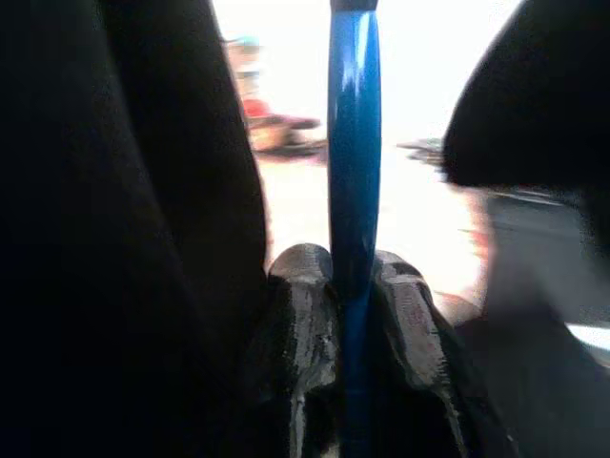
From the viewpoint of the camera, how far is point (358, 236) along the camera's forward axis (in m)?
0.071

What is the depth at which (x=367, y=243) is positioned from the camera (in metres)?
0.072

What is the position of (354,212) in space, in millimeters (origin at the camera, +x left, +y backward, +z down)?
(-8, -70, -3)

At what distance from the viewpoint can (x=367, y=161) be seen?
0.070 m

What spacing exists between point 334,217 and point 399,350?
2.5 cm

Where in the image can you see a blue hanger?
(354,190)

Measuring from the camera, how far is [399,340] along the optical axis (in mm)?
63

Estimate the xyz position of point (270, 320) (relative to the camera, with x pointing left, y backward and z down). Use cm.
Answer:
(0.7, -6.6, 1.5)

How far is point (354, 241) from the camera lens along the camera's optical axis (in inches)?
2.80

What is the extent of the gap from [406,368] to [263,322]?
24 mm

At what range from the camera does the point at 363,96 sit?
0.234ft

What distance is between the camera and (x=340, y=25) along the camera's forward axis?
0.064m

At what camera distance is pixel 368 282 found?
7.4 cm

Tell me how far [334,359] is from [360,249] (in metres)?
0.021

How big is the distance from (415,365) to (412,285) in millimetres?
15
